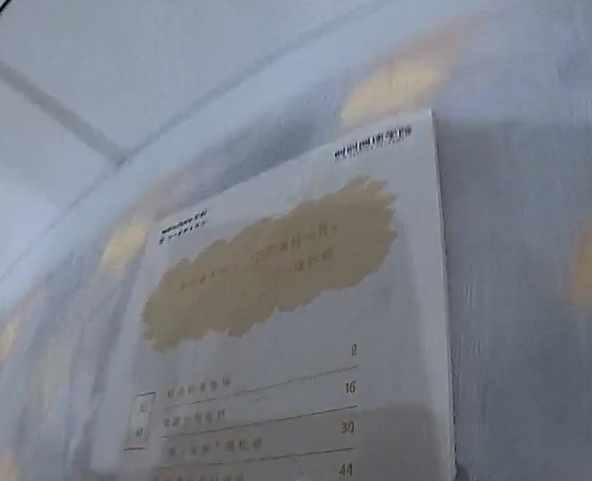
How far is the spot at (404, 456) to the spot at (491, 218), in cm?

Approx. 7.8 cm.

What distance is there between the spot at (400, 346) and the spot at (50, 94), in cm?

Approx. 32.5 cm.

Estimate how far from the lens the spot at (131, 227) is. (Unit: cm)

Approx. 29.9 cm.

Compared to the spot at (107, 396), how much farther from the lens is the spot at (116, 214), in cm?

Approx. 11.2 cm.

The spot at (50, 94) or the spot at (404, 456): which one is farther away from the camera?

The spot at (50, 94).

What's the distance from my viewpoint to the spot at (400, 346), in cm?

Approx. 13.8 cm.

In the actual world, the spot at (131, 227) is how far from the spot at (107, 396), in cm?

Approx. 11.6 cm.

